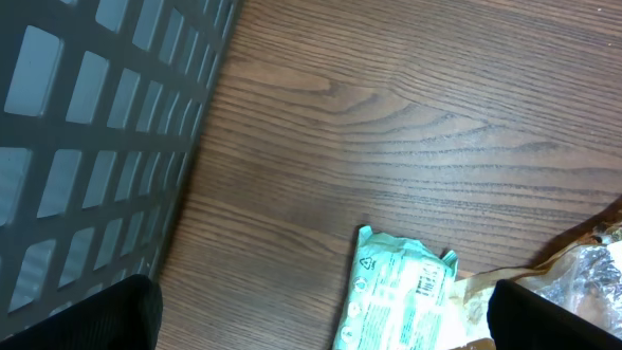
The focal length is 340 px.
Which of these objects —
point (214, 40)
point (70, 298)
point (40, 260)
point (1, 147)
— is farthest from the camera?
point (214, 40)

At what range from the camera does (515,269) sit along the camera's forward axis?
0.27m

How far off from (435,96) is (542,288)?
16.5 centimetres

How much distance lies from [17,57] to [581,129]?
0.34 metres

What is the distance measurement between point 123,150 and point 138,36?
0.193 feet

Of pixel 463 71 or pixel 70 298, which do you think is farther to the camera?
pixel 463 71

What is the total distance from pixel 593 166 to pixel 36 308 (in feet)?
1.21

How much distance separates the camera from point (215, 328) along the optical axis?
295mm

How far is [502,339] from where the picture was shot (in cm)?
8.7

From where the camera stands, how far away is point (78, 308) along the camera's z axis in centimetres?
7.3

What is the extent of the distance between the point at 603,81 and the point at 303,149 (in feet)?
0.80

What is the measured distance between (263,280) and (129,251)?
108 mm

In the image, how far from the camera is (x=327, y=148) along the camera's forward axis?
0.925 ft

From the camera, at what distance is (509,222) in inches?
10.61

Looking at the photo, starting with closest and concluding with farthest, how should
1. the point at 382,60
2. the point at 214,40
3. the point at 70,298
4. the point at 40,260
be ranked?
the point at 40,260, the point at 70,298, the point at 214,40, the point at 382,60

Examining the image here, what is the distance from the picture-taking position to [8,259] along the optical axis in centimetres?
13.2

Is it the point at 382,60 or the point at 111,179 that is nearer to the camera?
the point at 111,179

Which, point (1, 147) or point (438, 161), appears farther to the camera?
point (438, 161)

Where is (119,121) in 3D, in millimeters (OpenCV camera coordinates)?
(-96, -27, 172)

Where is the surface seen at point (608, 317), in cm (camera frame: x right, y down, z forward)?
(21.0, 10.1, 23.5)

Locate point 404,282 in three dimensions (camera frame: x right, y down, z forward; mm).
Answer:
(70, 81, 255)

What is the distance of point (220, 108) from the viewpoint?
28.9cm

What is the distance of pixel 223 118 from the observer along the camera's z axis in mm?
289
